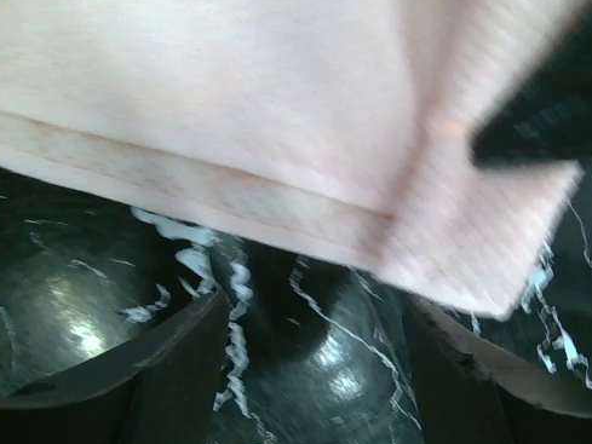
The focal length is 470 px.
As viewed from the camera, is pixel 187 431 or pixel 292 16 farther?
pixel 292 16

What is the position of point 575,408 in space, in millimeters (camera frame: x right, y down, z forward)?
(39, 26, 61)

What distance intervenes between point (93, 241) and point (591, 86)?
0.547ft

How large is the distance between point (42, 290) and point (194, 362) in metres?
0.082

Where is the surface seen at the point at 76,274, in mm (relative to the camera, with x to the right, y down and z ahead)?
(-75, 18, 165)

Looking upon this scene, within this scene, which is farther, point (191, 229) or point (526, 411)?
point (191, 229)

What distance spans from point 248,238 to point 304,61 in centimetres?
6.7

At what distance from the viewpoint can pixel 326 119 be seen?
173 millimetres

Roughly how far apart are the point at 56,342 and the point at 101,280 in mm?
26

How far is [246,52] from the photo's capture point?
166 mm

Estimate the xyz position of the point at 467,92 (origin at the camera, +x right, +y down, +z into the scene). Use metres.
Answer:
(0.059, -0.045, 0.162)

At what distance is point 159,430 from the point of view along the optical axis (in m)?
0.089

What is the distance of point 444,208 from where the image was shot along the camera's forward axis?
0.551 feet

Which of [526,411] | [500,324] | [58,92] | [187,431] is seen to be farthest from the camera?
[500,324]

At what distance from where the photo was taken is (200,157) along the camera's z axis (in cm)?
16.7

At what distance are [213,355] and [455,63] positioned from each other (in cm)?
12.6

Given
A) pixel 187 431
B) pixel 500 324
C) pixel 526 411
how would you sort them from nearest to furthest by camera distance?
pixel 526 411
pixel 187 431
pixel 500 324

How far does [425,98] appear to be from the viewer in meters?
0.170

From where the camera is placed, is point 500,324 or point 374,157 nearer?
point 374,157

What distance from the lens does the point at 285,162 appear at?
172 mm

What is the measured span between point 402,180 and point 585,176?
100mm

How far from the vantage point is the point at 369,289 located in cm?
18.8

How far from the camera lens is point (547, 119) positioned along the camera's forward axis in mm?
146
